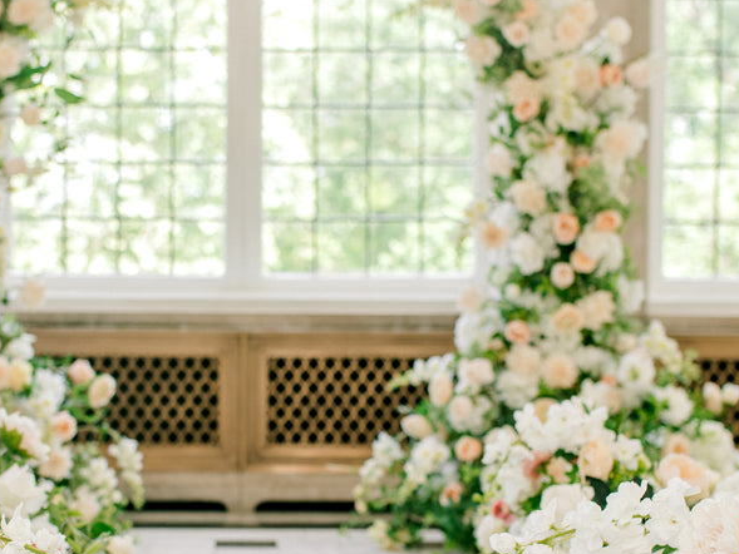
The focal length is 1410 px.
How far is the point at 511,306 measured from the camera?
457cm

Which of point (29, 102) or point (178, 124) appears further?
point (178, 124)

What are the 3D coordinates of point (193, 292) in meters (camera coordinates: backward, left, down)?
(-5.62, 0.70, 0.06)

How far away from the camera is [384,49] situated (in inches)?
225

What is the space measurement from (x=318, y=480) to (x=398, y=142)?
4.63ft

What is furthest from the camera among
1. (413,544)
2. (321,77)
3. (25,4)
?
(321,77)

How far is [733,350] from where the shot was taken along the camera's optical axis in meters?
5.52

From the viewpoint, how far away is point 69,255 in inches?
221

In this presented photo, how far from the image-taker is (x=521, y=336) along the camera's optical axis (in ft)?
14.7

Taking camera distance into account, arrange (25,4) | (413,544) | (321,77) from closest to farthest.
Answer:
1. (25,4)
2. (413,544)
3. (321,77)

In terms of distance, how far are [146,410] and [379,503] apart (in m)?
1.00

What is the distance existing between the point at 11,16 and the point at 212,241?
1.77m

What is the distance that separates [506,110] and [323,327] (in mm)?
1305

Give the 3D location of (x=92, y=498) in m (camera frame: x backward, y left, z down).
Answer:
(-4.35, 0.87, 0.69)

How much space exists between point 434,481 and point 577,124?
49.0 inches

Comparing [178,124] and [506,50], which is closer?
[506,50]

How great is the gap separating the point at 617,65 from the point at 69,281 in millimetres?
2360

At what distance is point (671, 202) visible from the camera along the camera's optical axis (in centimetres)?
586

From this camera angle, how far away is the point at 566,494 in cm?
256

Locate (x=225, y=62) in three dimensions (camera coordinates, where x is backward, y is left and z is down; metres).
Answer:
(-5.63, 0.58, -0.85)

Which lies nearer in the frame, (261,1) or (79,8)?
(79,8)

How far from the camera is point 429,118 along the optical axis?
18.8 ft

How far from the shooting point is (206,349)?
5373mm
